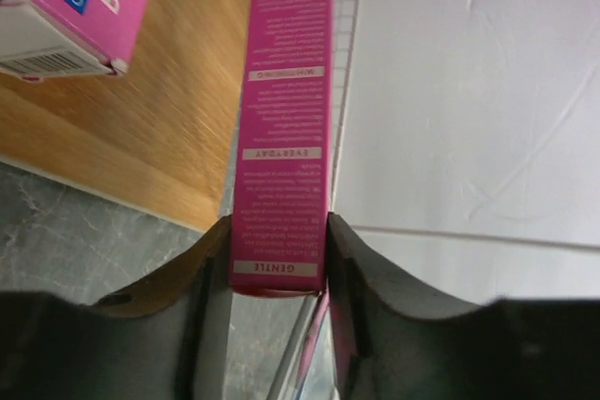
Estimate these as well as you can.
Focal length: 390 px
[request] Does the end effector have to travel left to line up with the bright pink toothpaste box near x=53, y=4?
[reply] Yes
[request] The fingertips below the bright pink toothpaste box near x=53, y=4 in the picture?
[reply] Yes
